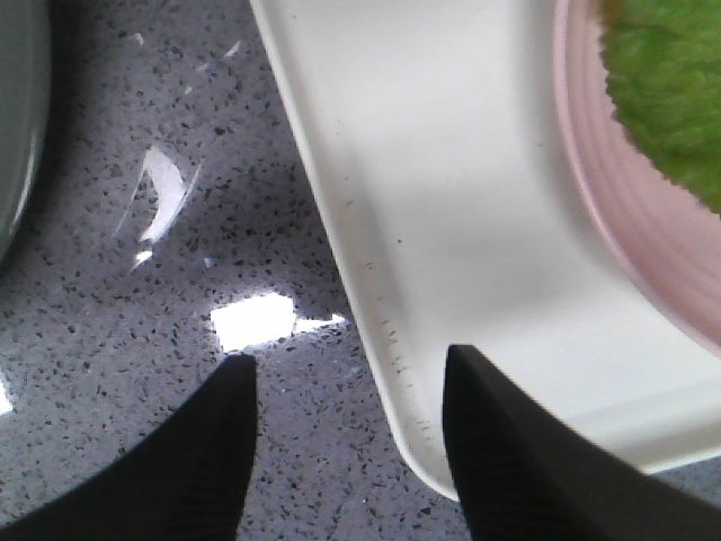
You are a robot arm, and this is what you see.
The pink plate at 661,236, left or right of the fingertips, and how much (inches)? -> 3.8 inches to the right
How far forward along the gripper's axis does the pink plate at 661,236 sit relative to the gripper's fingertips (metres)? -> 0.056 metres
